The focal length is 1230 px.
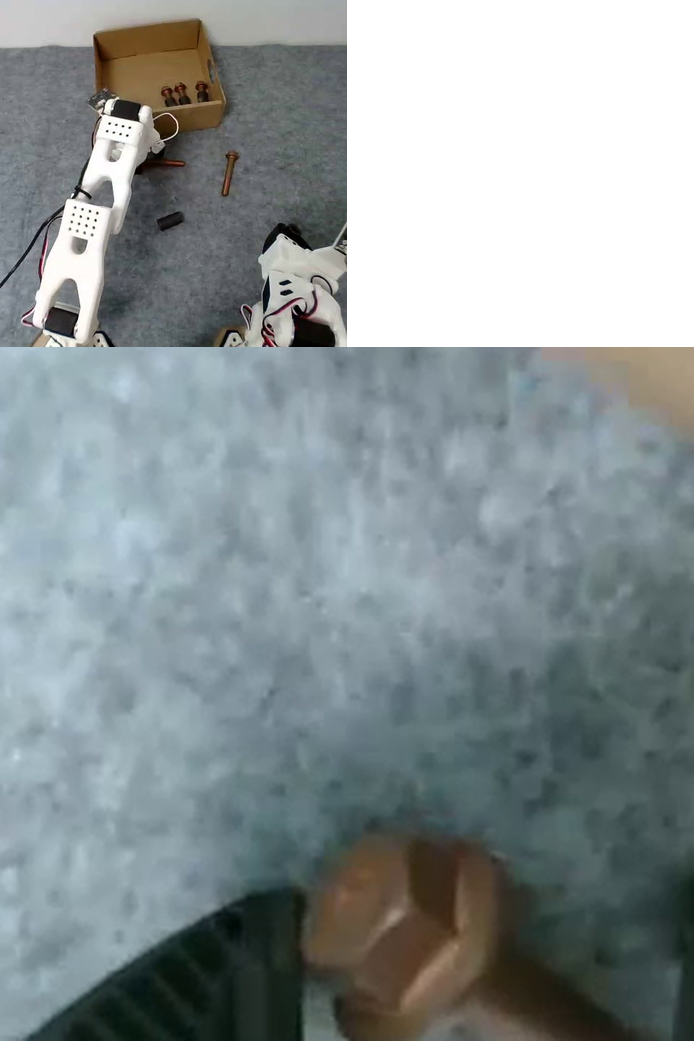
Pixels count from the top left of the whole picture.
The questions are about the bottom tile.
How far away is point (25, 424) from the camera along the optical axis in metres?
0.100

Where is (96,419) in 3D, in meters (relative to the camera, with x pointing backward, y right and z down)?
(-0.100, -0.020, -0.022)

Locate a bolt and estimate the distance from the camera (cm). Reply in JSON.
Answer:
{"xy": [410, 933], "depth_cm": 10.0}

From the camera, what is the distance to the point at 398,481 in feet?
0.339

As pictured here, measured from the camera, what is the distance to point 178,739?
0.111 metres

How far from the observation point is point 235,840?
11.6 cm

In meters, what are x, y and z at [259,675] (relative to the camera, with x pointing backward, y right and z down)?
(-0.109, -0.008, -0.002)

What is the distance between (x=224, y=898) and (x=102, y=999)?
17 mm

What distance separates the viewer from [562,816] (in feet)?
0.382

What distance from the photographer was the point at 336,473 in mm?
103

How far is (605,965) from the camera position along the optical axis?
0.123m

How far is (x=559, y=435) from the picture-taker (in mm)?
102

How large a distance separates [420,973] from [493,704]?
2.6cm

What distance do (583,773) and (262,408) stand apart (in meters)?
0.045

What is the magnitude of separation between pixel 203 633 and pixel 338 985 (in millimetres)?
34
